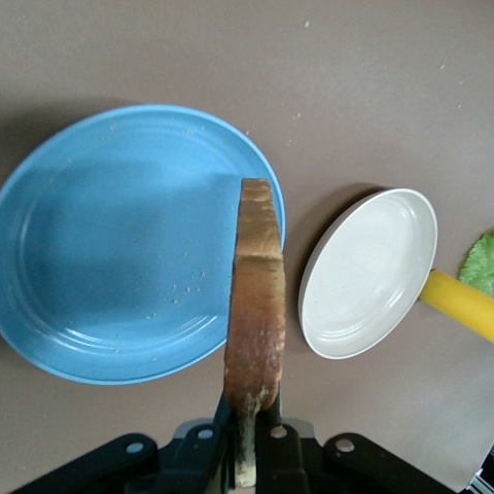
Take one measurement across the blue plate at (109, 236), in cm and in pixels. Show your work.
Physical size ~ 18.6 cm
Edges: (52, 372), (199, 113)
Size in the image = sqrt((199 - 52)**2 + (372 - 113)**2) = 298 px
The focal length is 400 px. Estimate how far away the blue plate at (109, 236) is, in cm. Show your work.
Depth = focal length * physical size / size in the image = 400 * 18.6 / 298 = 25.0 cm
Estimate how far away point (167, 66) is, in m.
0.248
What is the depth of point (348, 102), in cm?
34.7
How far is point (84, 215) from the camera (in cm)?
24.5
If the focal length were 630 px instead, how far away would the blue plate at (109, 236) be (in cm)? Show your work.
Depth = focal length * physical size / size in the image = 630 * 18.6 / 298 = 39.3 cm
